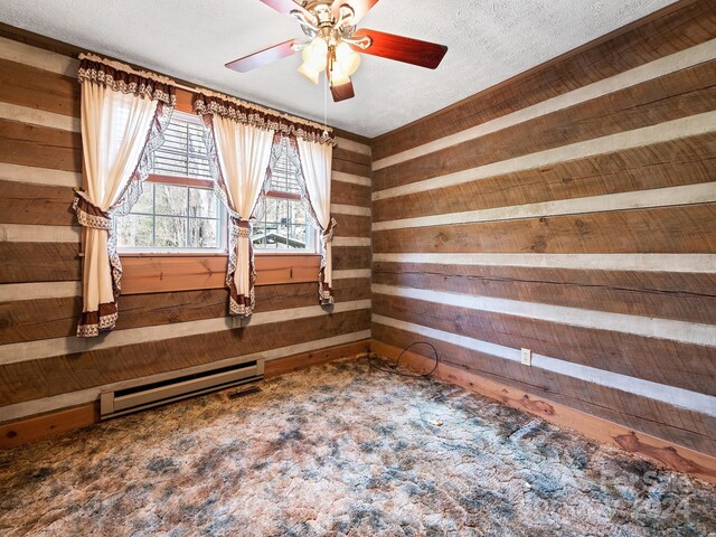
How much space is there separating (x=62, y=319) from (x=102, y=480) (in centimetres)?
108

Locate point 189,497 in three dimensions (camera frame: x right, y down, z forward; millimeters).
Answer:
(-817, 1110, 1598)

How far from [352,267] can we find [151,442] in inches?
91.4

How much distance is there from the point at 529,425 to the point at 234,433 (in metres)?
1.99

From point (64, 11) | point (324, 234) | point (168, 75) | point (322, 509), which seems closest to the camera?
point (322, 509)

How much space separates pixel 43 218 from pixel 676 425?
394 cm

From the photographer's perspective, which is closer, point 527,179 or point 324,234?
point 527,179

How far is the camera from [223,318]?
2.81m

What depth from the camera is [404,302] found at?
136 inches

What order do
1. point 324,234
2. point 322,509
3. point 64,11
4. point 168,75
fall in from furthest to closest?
point 324,234, point 168,75, point 64,11, point 322,509

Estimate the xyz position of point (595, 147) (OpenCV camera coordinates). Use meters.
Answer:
(1.51, -0.77, 2.08)

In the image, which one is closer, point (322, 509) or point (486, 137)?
point (322, 509)

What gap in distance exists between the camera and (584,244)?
2.15 m

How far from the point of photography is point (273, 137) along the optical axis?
9.75 ft

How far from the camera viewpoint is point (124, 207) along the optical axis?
230cm

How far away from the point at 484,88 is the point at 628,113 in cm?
106

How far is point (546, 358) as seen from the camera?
2350mm

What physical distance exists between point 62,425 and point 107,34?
251cm

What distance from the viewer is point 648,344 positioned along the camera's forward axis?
1.91m

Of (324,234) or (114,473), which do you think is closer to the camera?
(114,473)

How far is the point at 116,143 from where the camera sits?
2252mm

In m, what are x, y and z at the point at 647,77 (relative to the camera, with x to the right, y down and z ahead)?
(1.66, -1.09, 1.88)

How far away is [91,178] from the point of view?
2154 millimetres
